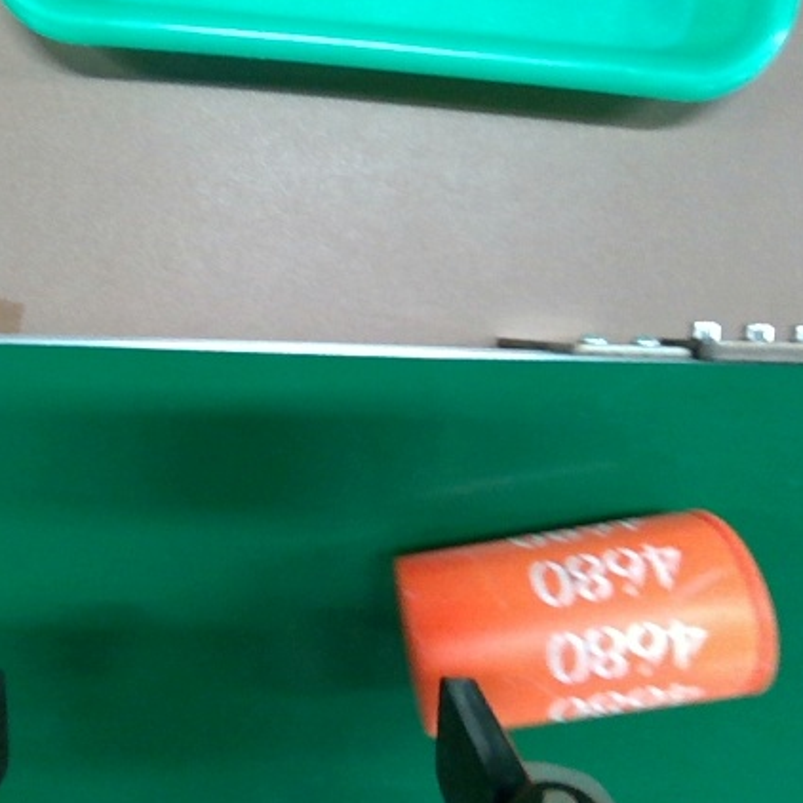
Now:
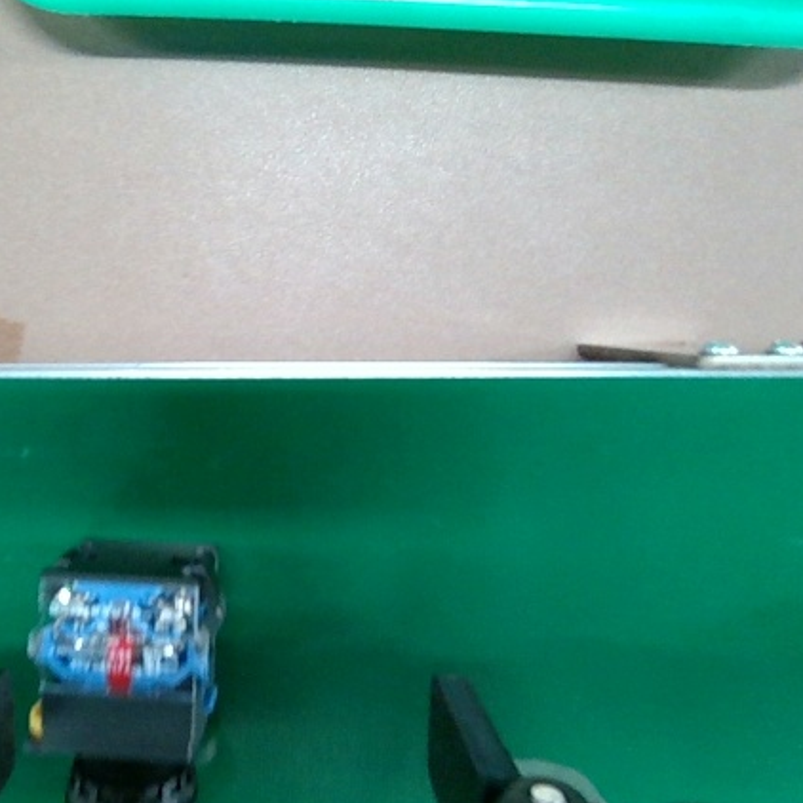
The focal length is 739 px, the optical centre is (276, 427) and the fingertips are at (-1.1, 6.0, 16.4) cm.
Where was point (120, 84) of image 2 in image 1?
[114, 103]
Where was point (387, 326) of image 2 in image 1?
[336, 317]
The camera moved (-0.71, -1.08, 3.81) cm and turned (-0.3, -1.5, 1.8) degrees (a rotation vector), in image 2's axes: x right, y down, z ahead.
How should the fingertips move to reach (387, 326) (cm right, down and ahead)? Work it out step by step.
Same point in image 1: (336, 317)
Lens distortion: small
With the camera's turn undone = (336, 317) rotated by (0.3, 1.5, -1.8) degrees = (352, 311)
Disparity in x = 352 − 387 = -35 px
Pixels from centre = 352 − 276 = 76 px
Depth = (focal length × move right − pixels from centre × move ahead) / disparity = (739 × (-0.71) − 76 × 3.81) / (-35) = (-524.69 − 289.56) / (-35) = -814.25 / (-35) = 23.3 cm
Right of the camera = (x − centre x) × depth / focal length = (387 − 276) × 23.3 / 739 = 3.5 cm
Down from the camera = (y − centre y) × depth / focal length = (326 − 427) × 23.3 / 739 = -3.2 cm
Offset = (right, down, depth) − fingertips = (3.5, -3.2, 23.3) − (-1.1, 6.0, 16.4) = (4.6, -9.2, 6.9) cm
Between the fingers? no
